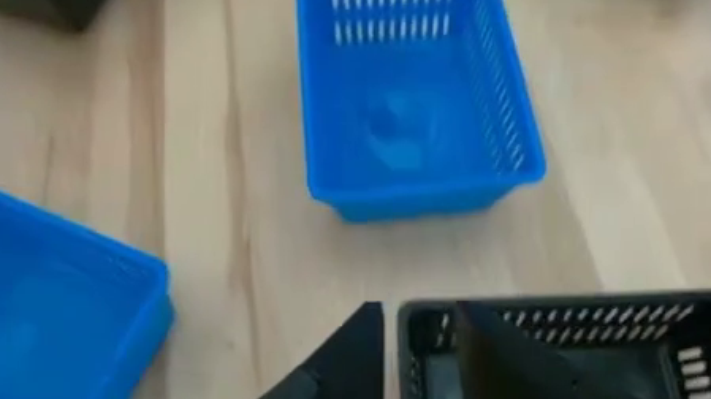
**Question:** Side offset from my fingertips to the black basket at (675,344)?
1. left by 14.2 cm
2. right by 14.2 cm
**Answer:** 2

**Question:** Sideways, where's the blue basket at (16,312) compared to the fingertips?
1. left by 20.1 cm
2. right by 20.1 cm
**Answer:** 1

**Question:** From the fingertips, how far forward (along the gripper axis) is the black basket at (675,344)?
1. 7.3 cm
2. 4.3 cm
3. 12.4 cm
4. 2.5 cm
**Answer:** 3

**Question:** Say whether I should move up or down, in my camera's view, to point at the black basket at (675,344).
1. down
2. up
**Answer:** 1

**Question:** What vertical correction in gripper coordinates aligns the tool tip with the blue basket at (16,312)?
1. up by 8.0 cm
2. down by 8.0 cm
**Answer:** 2

